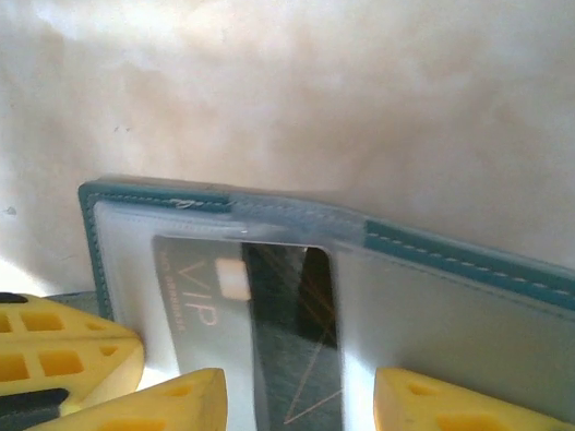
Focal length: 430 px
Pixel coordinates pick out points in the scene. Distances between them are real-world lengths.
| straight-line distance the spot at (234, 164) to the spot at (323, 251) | 3.5 centimetres |
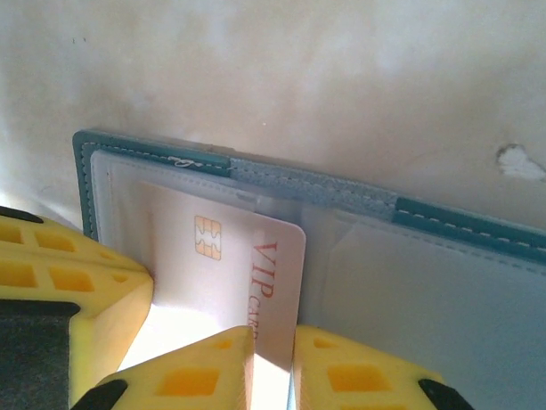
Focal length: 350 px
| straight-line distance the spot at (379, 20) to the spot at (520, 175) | 4.0 centimetres |
